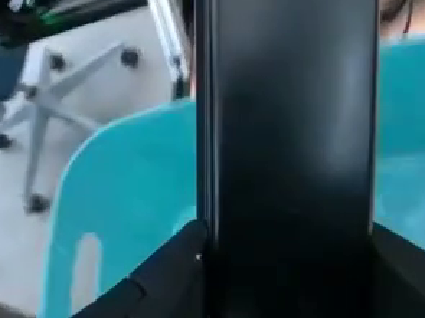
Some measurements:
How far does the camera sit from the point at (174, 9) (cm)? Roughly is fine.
approximately 45 cm
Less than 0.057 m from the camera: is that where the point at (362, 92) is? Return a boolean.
false
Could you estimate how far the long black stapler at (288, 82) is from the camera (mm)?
approximately 84 mm
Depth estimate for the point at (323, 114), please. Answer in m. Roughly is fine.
approximately 0.08 m
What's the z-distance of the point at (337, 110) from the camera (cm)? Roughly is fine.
approximately 8 cm
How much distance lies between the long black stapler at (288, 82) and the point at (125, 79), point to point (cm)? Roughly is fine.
approximately 167 cm
